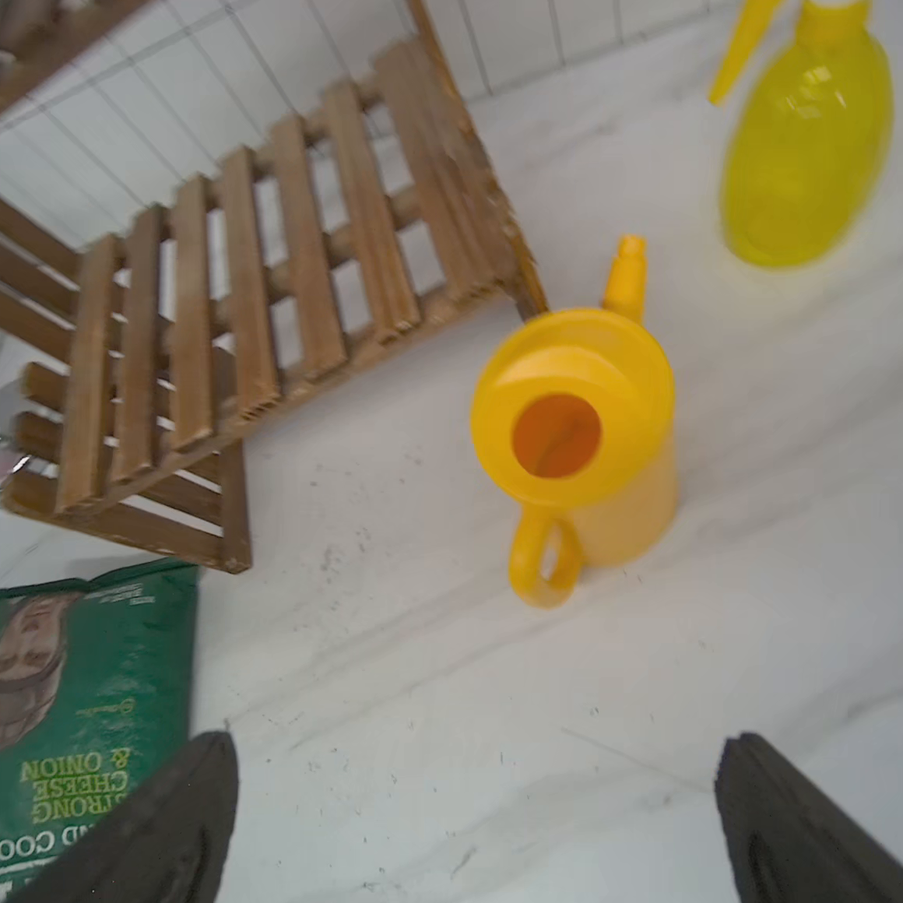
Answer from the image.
Input: After mirroring the image left-to-right, is the small yellow spray bottle located at <807, 149> on the left or right side?
Output: Left
Input: If a tool sits on the right side of the small yellow spray bottle located at <807, 149> in the camera's view and pushes it sideways, will the small yellow spray bottle located at <807, 149> move away from the gripper?
Output: No
